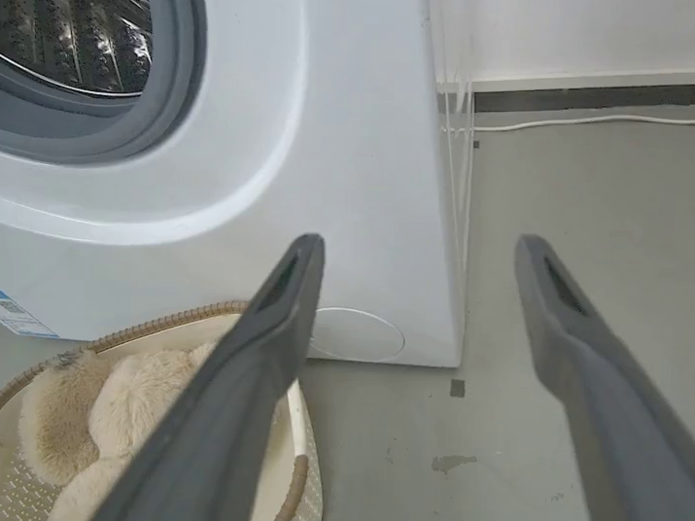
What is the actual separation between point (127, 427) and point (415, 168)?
0.341 metres

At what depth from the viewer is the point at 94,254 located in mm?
491

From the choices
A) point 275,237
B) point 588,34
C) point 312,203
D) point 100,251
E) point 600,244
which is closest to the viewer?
point 312,203

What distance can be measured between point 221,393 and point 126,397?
0.431m

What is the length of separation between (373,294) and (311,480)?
0.525 ft

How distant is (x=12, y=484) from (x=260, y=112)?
427 millimetres

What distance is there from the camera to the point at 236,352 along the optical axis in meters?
0.082

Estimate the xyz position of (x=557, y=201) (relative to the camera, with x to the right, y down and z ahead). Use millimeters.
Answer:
(320, -89, 688)

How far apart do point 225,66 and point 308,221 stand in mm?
127

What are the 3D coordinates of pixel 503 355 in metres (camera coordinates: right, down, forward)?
(0.187, 0.114, 0.561)

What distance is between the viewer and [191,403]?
73mm

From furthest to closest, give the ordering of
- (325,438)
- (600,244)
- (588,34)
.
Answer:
(588,34) > (600,244) > (325,438)

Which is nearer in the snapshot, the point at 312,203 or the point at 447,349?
the point at 312,203

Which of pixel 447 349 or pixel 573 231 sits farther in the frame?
pixel 573 231

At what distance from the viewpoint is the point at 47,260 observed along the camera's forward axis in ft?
1.715

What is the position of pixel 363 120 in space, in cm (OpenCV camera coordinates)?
(0.9, -8.9, 29.3)

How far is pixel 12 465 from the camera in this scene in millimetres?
492

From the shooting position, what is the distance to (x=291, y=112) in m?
0.310

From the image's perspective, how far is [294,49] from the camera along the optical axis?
0.285m

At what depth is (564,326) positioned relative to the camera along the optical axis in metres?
0.081

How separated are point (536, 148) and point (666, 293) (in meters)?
0.332

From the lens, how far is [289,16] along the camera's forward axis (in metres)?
0.270

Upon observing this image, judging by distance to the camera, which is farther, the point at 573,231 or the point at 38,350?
the point at 38,350
